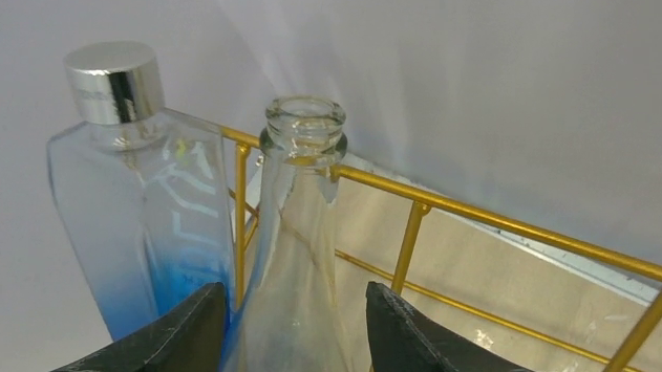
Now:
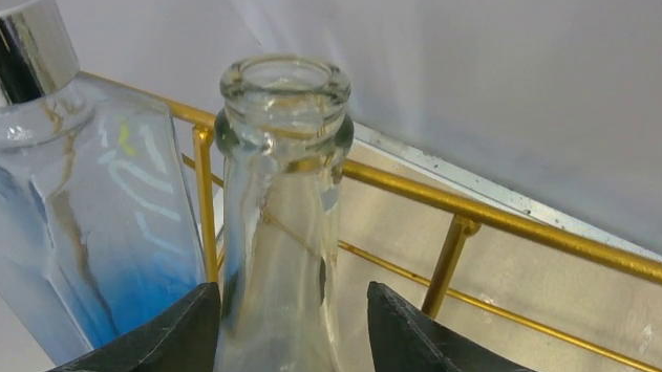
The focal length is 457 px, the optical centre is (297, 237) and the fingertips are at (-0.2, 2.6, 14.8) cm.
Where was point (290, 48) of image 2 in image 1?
[300, 93]
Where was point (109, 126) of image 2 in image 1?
[176, 143]
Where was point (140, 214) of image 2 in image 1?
[181, 215]
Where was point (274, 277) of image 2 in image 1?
[289, 265]
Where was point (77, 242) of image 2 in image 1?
[144, 228]
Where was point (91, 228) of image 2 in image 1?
[154, 220]
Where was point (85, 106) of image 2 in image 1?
[163, 128]
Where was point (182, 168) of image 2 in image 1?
[224, 174]
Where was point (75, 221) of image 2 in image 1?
[144, 211]
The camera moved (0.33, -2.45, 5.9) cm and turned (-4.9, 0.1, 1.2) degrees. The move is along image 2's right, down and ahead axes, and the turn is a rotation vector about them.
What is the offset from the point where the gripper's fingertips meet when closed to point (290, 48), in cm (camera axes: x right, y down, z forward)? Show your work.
In image 1: (300, 93)
Lens distortion: small
With the camera's turn undone = (300, 93) rotated by (4.9, -0.1, -1.2) degrees = (296, 49)
Disparity in x = 296 − 290 = 6 px, too small to triangulate
Estimated depth ≈ 33.4 cm
Right of the camera = (x − centre x) × depth / focal length = (290 − 297) × 33.4 / 457 = -0.5 cm
Down from the camera = (y − centre y) × depth / focal length = (48 − 237) × 33.4 / 457 = -13.8 cm
Offset = (right, down, depth) − fingertips = (-0.5, -13.8, 33.4) − (-0.2, 2.6, 14.8) = (-0.3, -16.4, 18.6) cm
Would closing now pinch that exact spot? no
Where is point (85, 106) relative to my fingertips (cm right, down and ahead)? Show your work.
In image 1: (163, 128)
Lens distortion: small
With the camera's turn undone = (163, 128) rotated by (4.9, -0.1, -1.2) degrees = (156, 89)
Disparity in x = 156 − 85 = 71 px
Pixels from centre = 156 − 297 = -141 px
Depth = (focal length × move right − pixels from centre × move ahead) / disparity = (457 × 0.33 − (-141) × 5.9) / 71 = (150.81 − (-831.9)) / 71 = 982.71 / 71 = 13.8 cm
Right of the camera = (x − centre x) × depth / focal length = (85 − 297) × 13.8 / 457 = -6.4 cm
Down from the camera = (y − centre y) × depth / focal length = (106 − 237) × 13.8 / 457 = -4.0 cm
Offset = (right, down, depth) − fingertips = (-6.4, -4.0, 13.8) − (-0.2, 2.6, 14.8) = (-6.2, -6.6, -1.0) cm
Would closing now pinch that exact spot? no
